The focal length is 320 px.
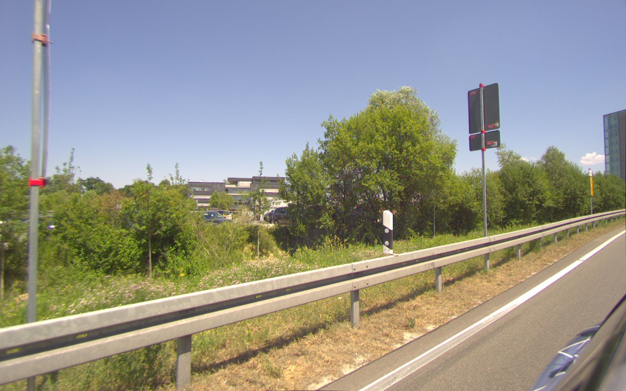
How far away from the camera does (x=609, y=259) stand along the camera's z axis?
303 inches

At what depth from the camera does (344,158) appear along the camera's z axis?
18.8 metres

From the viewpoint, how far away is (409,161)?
64.0 ft

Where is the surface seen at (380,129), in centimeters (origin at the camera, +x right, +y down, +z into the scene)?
(451, -379, 2029)

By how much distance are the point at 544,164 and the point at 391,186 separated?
122 ft

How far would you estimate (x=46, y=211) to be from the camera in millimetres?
10983

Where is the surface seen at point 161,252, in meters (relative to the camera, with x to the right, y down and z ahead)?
(-6.18, 2.44, 13.61)

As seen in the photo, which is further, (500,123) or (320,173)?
(320,173)

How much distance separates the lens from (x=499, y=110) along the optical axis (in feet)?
21.1

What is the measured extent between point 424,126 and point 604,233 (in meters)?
10.1

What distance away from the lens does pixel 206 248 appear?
1452 centimetres

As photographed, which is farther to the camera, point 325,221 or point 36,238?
point 325,221

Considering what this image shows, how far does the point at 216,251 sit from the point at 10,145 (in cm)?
821

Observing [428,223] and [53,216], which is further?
[428,223]

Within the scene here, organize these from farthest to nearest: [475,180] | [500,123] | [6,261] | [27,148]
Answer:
[475,180]
[6,261]
[500,123]
[27,148]

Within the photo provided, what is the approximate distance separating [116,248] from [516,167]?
3873 centimetres

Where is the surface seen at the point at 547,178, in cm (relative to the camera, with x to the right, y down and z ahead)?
(2771, -145, 3761)

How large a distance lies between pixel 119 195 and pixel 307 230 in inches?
418

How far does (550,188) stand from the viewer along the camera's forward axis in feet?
122

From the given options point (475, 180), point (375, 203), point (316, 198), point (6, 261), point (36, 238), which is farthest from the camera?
point (475, 180)

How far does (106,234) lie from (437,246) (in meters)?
11.3

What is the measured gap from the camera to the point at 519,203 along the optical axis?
117 feet

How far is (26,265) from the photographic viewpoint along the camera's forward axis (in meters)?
11.0
